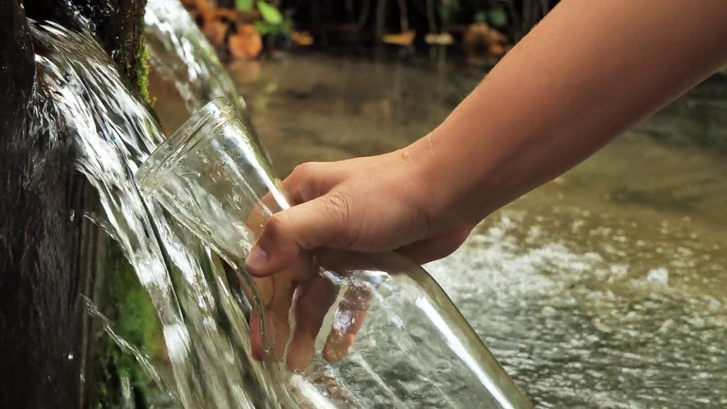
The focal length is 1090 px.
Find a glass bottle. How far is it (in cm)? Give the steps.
Pixel: (326, 289)
Edges: (160, 147), (529, 406)
Size in the image = sqrt((529 - 160)^2 + (406 - 147)^2) = 451 px
True size ≈ 22.0 cm
Depth = focal length * true size / size in the image = 1090 * 22.0 / 451 = 53.2 cm
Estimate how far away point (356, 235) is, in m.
0.522
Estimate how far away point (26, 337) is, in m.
0.494
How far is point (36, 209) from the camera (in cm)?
49.9
